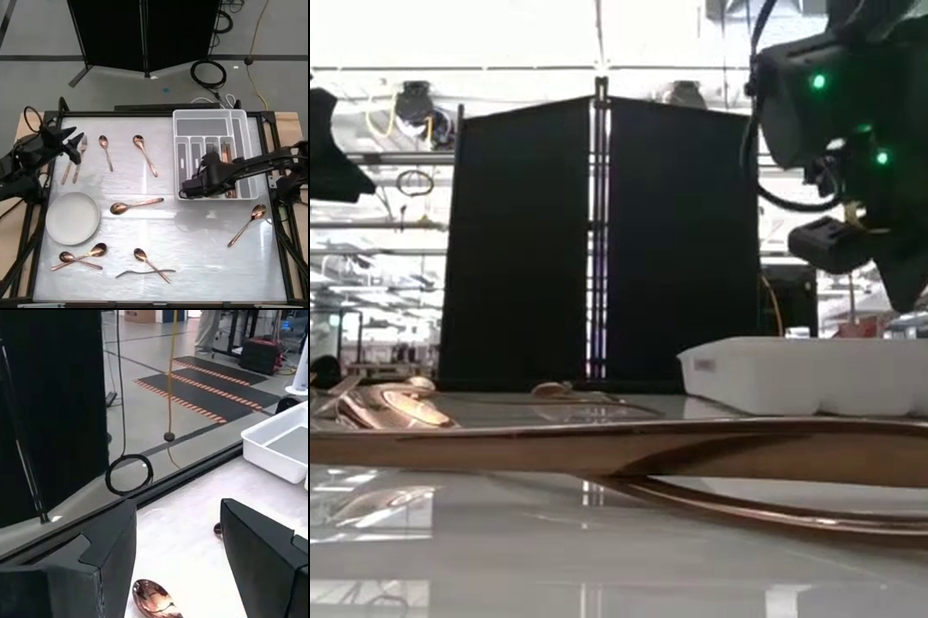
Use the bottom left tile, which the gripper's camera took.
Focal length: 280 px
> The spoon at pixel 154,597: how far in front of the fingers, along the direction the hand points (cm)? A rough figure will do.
12 cm.
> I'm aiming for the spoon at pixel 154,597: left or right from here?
Left.
